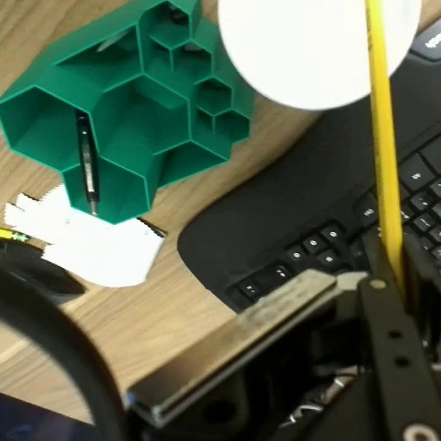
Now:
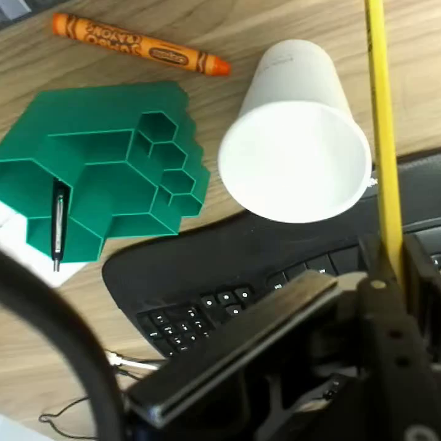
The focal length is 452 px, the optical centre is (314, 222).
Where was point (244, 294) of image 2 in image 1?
[333, 233]
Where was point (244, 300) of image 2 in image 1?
[335, 241]
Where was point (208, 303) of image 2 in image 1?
[296, 255]
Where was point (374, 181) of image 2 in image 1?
out of view
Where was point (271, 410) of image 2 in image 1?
on the gripper
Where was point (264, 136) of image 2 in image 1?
out of view
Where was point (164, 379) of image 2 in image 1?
on the gripper
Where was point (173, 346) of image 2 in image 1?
hidden
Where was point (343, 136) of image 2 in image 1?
out of view
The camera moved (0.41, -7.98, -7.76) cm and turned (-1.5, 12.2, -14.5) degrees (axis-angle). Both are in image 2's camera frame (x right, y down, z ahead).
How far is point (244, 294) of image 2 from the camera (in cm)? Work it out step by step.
Match in image 1: (333, 233)
Lens distortion: small
Without the rotation = (333, 233) rotated by (1.5, -12.2, 14.5) degrees = (235, 214)
Shift in y = 214 - 294 = -80 px
Pixels from centre = 214 - 222 = -8 px
Depth = (focal length × move down - pixels from centre × move ahead) / shift = (452 × (-7.98) - (-8) × (-7.76)) / (-80) = (-3606.96 - 62.08) / (-80) = -3669.04 / (-80) = 45.9 cm
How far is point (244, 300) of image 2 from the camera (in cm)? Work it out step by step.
Match in image 1: (335, 241)
Lens distortion: small
Without the rotation = (335, 241) rotated by (1.5, -12.2, 14.5) degrees = (235, 222)
Shift in y = 222 - 300 = -78 px
Pixels from centre = 222 - 222 = 0 px
Depth = (focal length × move down - pixels from centre × move ahead) / shift = (452 × (-7.98) - 0 × (-7.76)) / (-78) = (-3606.96 - 0) / (-78) = -3606.96 / (-78) = 46.2 cm
